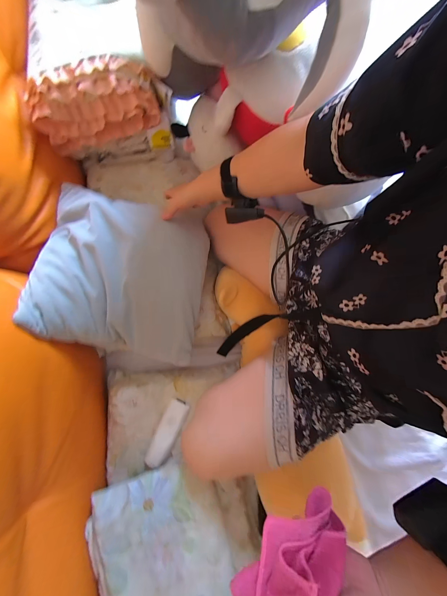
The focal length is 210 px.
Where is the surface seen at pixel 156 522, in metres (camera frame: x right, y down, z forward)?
(-0.134, 0.447, 0.426)

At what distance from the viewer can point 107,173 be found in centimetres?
61.8

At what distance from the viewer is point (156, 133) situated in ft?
1.802

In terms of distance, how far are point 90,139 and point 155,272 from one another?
14.30 inches

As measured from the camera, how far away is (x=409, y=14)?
829mm

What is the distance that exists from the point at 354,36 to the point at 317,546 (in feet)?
1.958

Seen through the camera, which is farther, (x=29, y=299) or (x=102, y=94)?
(x=102, y=94)

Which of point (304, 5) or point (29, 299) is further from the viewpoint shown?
point (29, 299)

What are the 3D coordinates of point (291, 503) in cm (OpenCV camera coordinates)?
(17.6, 52.9, 55.1)

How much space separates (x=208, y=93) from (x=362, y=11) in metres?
0.378

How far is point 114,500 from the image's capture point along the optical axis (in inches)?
16.35

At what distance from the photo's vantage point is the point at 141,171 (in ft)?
1.983

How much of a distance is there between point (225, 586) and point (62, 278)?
0.687m

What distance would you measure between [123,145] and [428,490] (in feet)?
2.880

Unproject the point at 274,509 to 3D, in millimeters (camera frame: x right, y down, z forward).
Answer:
(131, 540, 546)

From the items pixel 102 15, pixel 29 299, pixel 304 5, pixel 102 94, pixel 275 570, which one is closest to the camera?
pixel 275 570

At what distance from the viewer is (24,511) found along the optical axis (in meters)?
0.343

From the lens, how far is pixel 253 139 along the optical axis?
0.461 m

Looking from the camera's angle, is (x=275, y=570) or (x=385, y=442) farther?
(x=385, y=442)

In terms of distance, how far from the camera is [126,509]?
0.414 metres

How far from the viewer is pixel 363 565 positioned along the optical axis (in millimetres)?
238

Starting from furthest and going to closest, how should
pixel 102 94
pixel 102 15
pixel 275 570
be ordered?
pixel 102 15 → pixel 102 94 → pixel 275 570

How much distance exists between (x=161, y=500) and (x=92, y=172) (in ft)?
2.706
